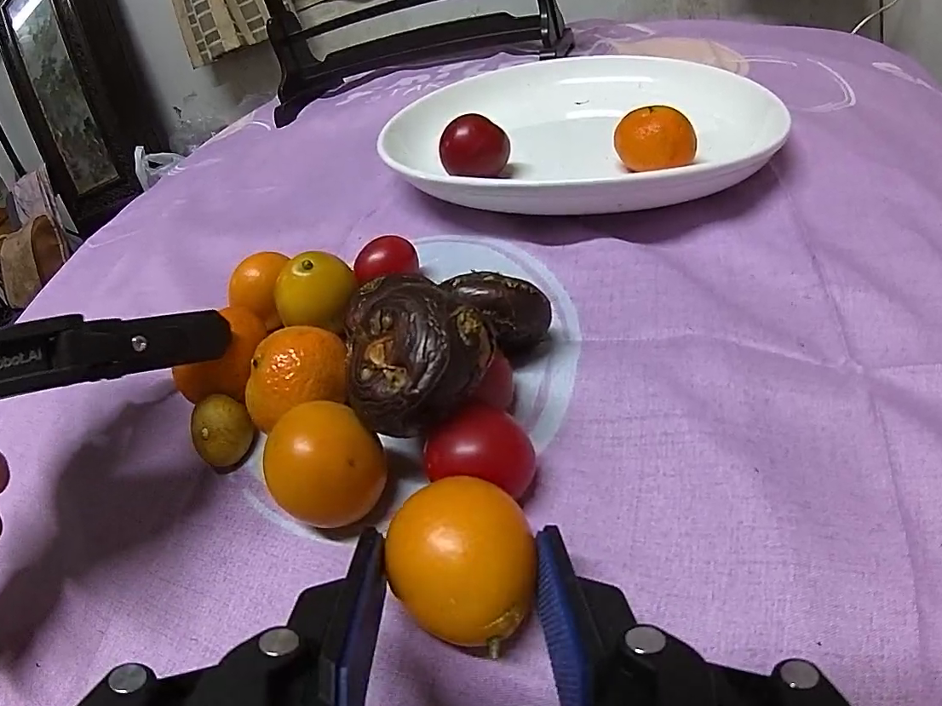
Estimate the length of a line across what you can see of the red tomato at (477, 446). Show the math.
Actual span ≈ 3.0 cm
Edge pixels: (428, 435), (535, 459)
Span in the image = √((535 - 428)² + (459 - 435)²) = 110 px
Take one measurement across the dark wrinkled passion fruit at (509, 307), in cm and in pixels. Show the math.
Actual span ≈ 3.3 cm
Edge pixels: (475, 272), (542, 341)
Span in the image = √((542 - 475)² + (341 - 272)²) = 96 px
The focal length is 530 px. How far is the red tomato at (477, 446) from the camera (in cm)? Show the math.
Depth = focal length × actual span / span in the image = 530 × 3.0 / 110 = 14.5 cm
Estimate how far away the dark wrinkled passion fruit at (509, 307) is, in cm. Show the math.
Depth = focal length × actual span / span in the image = 530 × 3.3 / 96 = 18.2 cm
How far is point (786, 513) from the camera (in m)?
0.121
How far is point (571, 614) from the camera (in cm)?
8.8
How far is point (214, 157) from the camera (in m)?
0.508
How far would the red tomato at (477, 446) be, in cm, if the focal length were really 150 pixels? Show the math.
Depth = focal length × actual span / span in the image = 150 × 3.0 / 110 = 4.1 cm
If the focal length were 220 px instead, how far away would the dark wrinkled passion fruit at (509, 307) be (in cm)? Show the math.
Depth = focal length × actual span / span in the image = 220 × 3.3 / 96 = 7.6 cm
